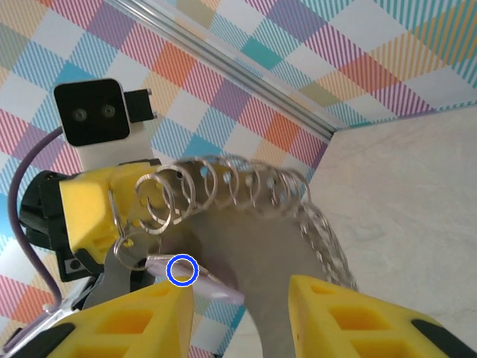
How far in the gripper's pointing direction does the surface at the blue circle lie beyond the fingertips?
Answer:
2 centimeters
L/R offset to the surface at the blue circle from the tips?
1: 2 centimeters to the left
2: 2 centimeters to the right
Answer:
1
